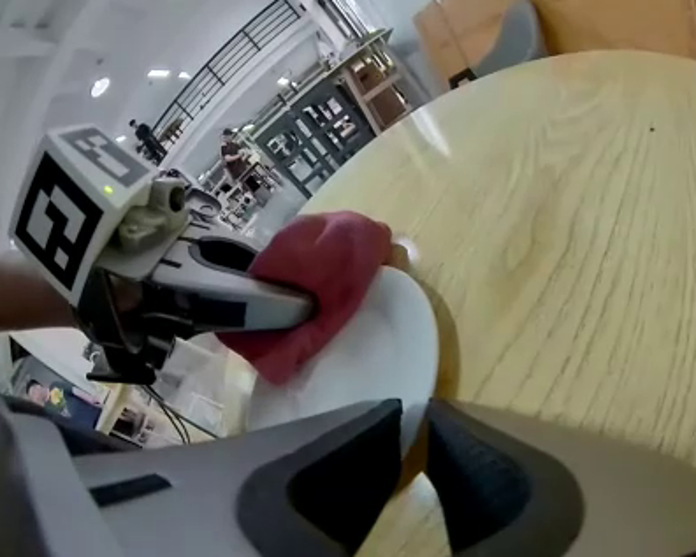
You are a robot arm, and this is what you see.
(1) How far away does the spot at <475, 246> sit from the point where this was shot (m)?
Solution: It's about 0.152 metres away.
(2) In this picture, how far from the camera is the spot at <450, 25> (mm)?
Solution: Around 999 millimetres.
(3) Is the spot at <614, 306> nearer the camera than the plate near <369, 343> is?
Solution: Yes
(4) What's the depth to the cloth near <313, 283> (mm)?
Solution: I'd say 184 millimetres.
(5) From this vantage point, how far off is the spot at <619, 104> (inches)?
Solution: 4.5 inches, roughly.
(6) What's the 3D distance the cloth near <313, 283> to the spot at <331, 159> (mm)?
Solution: Somewhere around 2775 millimetres.
